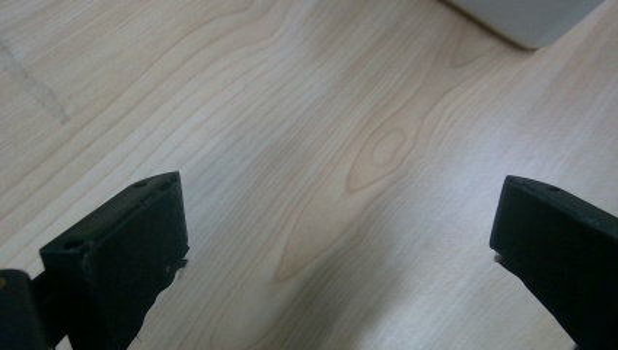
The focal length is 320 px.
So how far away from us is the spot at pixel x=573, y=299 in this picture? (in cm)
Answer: 6.9 cm.
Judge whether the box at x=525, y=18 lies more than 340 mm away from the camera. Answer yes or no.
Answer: No.
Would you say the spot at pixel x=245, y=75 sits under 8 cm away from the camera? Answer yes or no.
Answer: No.
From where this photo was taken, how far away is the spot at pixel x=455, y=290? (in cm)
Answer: 14.8 cm.
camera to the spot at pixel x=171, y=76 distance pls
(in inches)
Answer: 7.0 in.
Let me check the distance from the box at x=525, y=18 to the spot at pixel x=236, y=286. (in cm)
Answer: 20.2 cm.
